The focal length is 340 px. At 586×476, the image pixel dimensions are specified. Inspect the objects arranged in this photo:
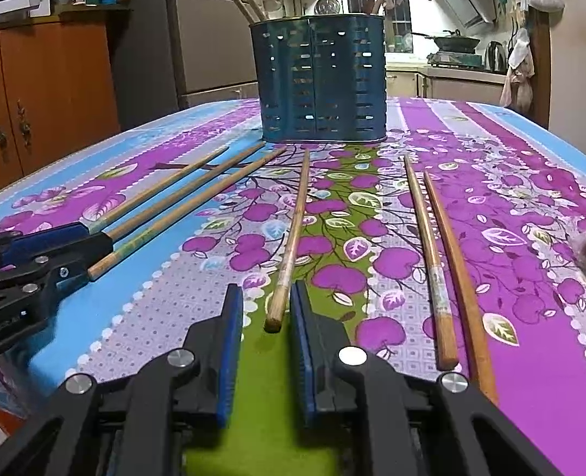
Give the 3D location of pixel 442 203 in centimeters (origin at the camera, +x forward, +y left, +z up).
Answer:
(19.6, -9.5, 2.0)

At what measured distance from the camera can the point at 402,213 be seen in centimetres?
19.9

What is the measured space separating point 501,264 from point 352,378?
11.5 cm

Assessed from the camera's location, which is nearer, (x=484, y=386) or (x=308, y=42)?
(x=484, y=386)

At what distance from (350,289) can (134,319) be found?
0.093 m

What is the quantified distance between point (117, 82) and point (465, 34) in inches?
108.83

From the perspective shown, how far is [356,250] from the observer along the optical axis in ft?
0.549

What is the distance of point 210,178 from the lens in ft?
0.889

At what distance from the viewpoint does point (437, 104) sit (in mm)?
596

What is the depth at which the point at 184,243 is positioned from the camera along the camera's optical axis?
7.21 inches

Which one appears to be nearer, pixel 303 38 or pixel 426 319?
pixel 426 319

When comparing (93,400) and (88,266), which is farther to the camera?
(88,266)

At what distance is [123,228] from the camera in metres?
0.193

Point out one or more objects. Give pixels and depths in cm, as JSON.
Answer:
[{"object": "single chopstick", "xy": [290, 245], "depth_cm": 16.5}]

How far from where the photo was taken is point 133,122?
3.473 ft

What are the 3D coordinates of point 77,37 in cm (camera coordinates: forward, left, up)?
(72.4, 65.2, 61.0)

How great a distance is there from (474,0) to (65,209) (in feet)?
8.021

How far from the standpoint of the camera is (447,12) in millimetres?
2447
